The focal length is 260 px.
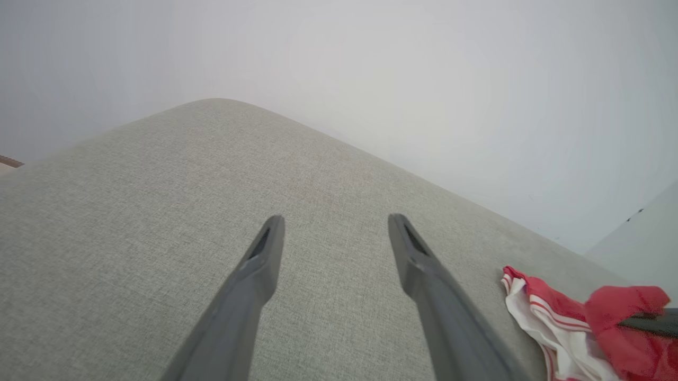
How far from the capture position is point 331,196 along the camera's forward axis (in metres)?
0.319

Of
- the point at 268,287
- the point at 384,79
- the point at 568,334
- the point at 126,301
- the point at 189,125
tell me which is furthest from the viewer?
the point at 384,79

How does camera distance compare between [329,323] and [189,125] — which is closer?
[329,323]

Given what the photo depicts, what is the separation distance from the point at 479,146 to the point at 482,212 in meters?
0.240

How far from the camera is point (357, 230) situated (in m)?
0.285

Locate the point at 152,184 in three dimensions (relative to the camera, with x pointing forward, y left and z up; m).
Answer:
(0.246, 0.178, -0.005)

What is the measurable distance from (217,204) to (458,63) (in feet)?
1.761

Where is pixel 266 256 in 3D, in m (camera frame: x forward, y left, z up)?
(0.083, 0.023, -0.025)

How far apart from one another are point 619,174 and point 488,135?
34.6cm

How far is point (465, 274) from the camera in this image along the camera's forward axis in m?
0.287

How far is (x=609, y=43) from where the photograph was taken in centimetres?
46.9

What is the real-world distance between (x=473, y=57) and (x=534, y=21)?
11.9 centimetres

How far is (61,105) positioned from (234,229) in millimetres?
831

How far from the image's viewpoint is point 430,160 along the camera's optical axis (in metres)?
0.648

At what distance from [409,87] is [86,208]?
56.7 cm

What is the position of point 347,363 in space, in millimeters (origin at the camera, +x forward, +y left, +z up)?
(184, -7, -133)

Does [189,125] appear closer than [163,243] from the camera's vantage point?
No

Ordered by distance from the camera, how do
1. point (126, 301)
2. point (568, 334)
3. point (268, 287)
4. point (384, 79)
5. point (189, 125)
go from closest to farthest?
point (268, 287) → point (126, 301) → point (568, 334) → point (189, 125) → point (384, 79)

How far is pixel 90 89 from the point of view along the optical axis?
0.677m

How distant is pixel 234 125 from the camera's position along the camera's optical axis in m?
0.403

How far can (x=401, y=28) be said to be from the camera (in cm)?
52.0

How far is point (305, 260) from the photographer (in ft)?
0.762

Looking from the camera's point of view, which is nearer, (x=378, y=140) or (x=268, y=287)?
(x=268, y=287)
